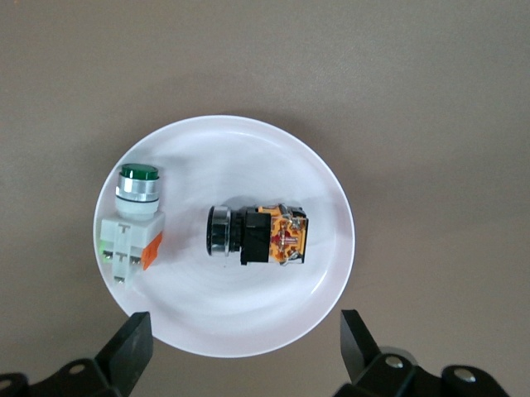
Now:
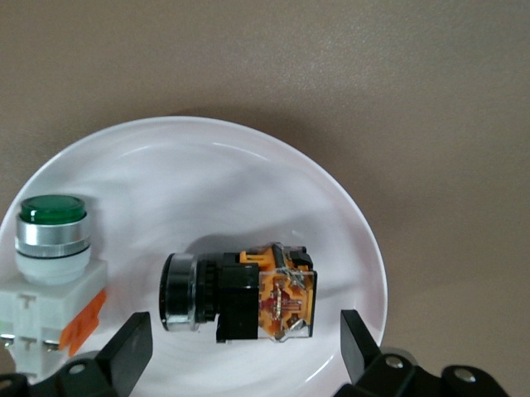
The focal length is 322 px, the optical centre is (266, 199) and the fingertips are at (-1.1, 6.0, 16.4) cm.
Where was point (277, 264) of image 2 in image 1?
[283, 213]
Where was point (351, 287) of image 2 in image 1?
[331, 237]
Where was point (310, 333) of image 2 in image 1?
[302, 261]
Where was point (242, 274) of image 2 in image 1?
[260, 218]
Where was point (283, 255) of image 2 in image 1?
[286, 211]
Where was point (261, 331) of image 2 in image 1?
[270, 257]
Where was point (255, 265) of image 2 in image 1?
[268, 214]
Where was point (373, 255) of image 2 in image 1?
[346, 216]
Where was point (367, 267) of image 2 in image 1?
[342, 224]
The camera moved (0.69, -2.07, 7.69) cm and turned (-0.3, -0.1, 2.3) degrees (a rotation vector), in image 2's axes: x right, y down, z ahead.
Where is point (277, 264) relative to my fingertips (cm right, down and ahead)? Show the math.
Same point in image 1: (283, 213)
Lens distortion: small
Without the rotation = (283, 213) rotated by (0.3, 0.1, -2.3) degrees = (284, 211)
Disparity in y = 211 − 264 = -53 px
Pixels from centre = 211 − 199 = 12 px
Depth = (focal length × move down − pixels from centre × move ahead) ÷ disparity = (322 × (-2.07) − 12 × 7.69) ÷ (-53) = (-666.54 − 92.28) ÷ (-53) = -758.82 ÷ (-53) = 14.3 cm
Right of the camera = (x − centre x) × depth ÷ focal length = (277 − 266) × 14.3 ÷ 322 = 0.5 cm
Down from the camera = (y − centre y) × depth ÷ focal length = (264 − 199) × 14.3 ÷ 322 = 2.9 cm
From the fingertips = (right, down, depth) − fingertips = (0.5, 2.9, 14.3) − (-1.1, 6.0, 16.4) = (1.6, -3.1, -2.1) cm
Between the fingers? no
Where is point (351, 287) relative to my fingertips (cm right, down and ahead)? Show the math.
Same point in image 1: (331, 237)
Lens distortion: small
Without the rotation = (331, 237) rotated by (0.3, 0.1, -2.3) degrees = (333, 233)
Disparity in y = 233 − 287 = -54 px
Pixels from centre = 233 − 199 = 34 px
Depth = (focal length × move down − pixels from centre × move ahead) ÷ disparity = (322 × (-2.07) − 34 × 7.69) ÷ (-54) = (-666.54 − 261.46) ÷ (-54) = -928 ÷ (-54) = 17.2 cm
Right of the camera = (x − centre x) × depth ÷ focal length = (351 − 266) × 17.2 ÷ 322 = 4.5 cm
Down from the camera = (y − centre y) × depth ÷ focal length = (287 − 199) × 17.2 ÷ 322 = 4.7 cm
From the fingertips = (right, down, depth) − fingertips = (4.5, 4.7, 17.2) − (-1.1, 6.0, 16.4) = (5.6, -1.3, 0.8) cm
Between the fingers? no
